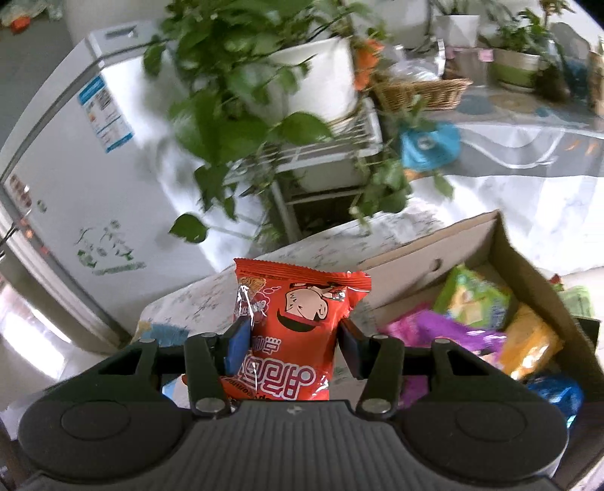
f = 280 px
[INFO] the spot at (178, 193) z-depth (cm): 39.0
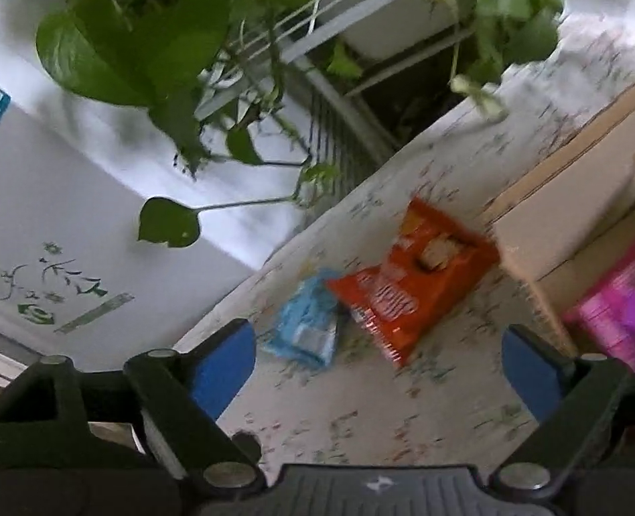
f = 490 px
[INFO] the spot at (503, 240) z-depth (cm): 23.0
